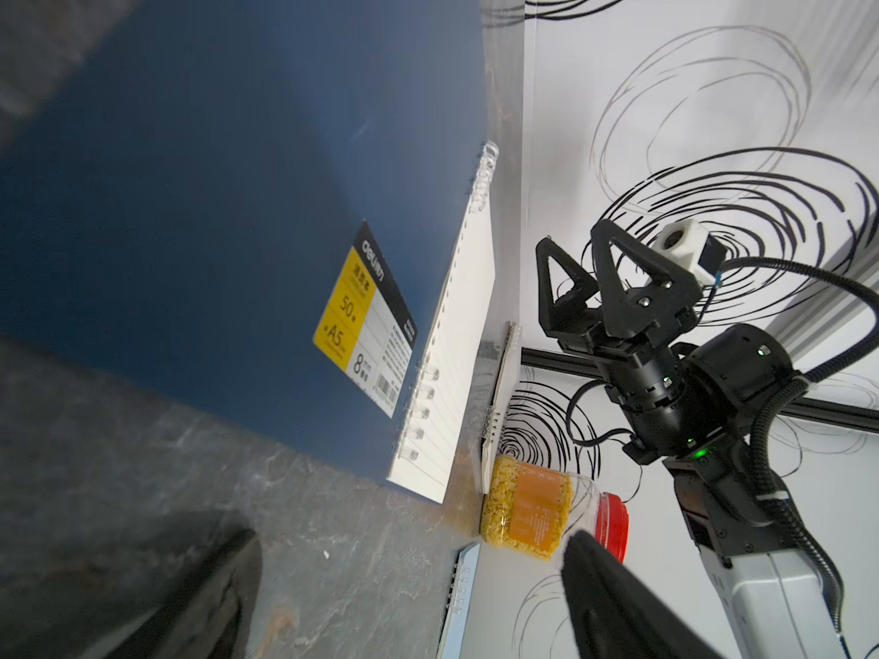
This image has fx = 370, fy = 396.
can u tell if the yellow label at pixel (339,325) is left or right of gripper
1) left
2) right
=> 1
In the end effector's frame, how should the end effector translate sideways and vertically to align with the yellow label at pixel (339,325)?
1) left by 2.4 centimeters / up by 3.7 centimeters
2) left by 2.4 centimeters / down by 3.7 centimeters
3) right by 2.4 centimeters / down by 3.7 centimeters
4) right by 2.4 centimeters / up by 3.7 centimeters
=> 1
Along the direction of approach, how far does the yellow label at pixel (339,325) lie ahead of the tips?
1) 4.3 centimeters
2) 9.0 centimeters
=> 1
